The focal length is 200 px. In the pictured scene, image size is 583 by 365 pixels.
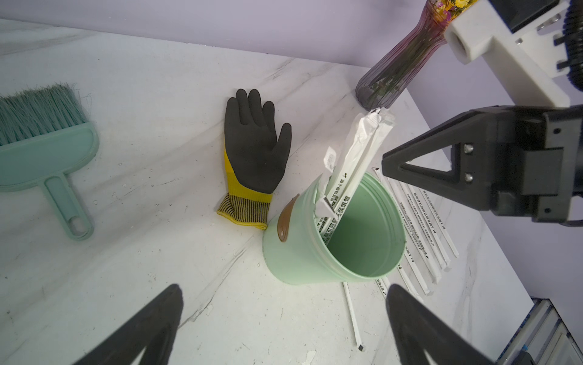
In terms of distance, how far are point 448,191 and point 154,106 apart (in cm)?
39.3

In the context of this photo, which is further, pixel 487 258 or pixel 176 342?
pixel 487 258

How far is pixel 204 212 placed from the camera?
0.290 m

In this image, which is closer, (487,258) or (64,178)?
(64,178)

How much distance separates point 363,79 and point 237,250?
0.495 metres

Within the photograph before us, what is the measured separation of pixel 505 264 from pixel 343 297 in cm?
50.4

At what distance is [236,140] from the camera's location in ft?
1.090

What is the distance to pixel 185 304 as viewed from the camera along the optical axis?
0.795 ft

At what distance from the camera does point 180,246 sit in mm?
263

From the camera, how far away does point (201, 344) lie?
0.767 ft

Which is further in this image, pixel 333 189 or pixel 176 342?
pixel 176 342

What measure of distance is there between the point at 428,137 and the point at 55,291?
0.386m

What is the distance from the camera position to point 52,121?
25.5 cm

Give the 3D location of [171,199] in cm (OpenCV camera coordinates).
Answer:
(-15.8, 2.5, 28.0)

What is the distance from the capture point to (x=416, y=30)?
413 mm

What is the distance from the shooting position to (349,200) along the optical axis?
0.678 feet

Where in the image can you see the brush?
(40, 142)

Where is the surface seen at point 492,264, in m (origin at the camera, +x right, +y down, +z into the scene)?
(0.504, 0.193, 0.498)
